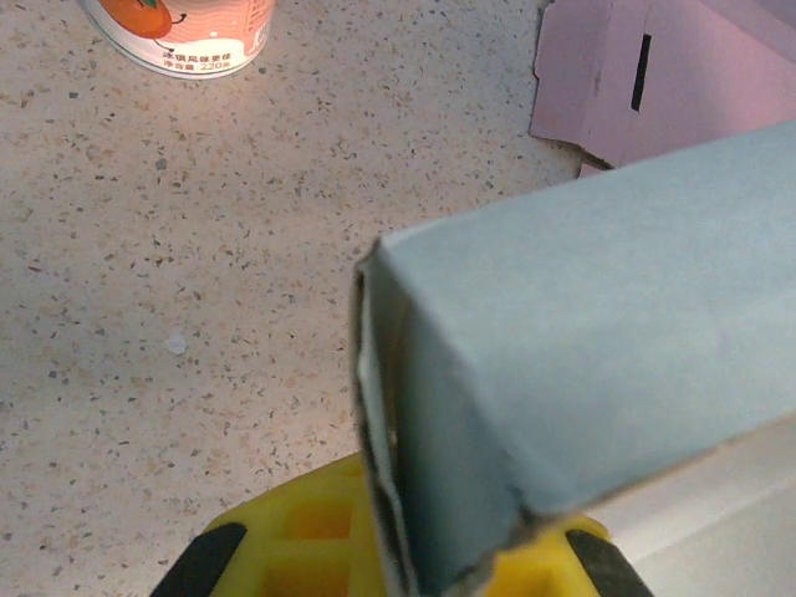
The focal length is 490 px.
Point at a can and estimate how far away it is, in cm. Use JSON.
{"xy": [178, 37], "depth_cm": 17.6}
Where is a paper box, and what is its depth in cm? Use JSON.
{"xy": [562, 342], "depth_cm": 4.9}
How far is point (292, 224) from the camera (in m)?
0.207
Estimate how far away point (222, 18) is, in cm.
17.1
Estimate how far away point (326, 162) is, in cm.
21.8
